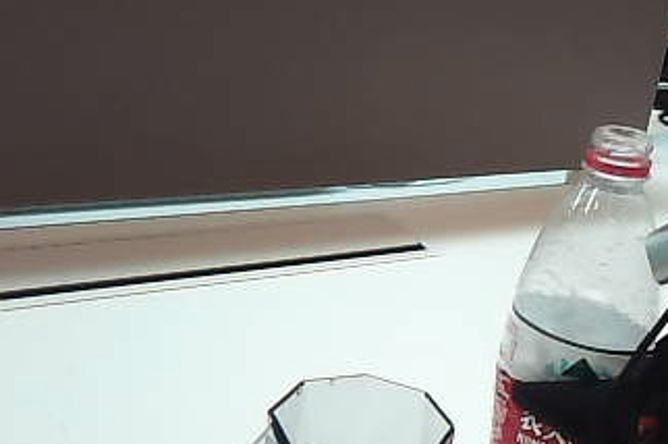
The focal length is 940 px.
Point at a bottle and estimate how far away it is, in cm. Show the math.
Location: (586, 293)
Endpoints: (509, 318), (634, 350)
Span in the image = √((634 − 509)² + (350 − 318)²) = 129 px
True span ≈ 6.4 cm
Depth = focal length × true span / span in the image = 940 × 6.4 / 129 = 46.6 cm
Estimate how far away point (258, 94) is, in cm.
88.4
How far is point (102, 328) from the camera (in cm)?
68.0
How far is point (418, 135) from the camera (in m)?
1.01
